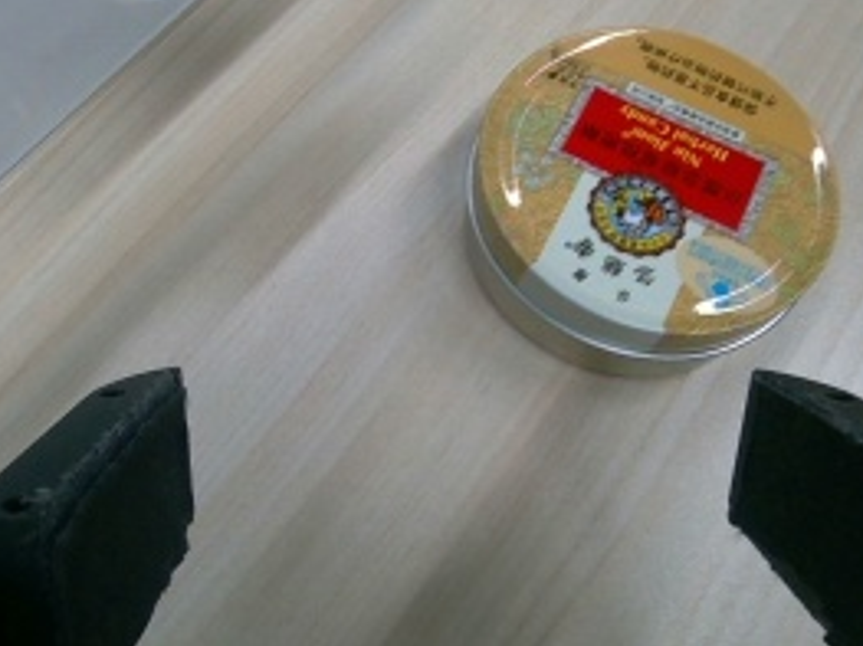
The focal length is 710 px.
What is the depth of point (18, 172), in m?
0.155
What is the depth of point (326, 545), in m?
0.132
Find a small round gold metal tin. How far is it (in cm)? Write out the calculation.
Location: (654, 191)
Endpoints: (470, 201), (835, 201)
Size in pixels = 835 - 470 = 365 px
Real size ≈ 6.9 cm
Depth = focal length * real size / size in pixels = 710 * 6.9 / 365 = 13.4 cm
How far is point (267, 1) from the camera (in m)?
0.175
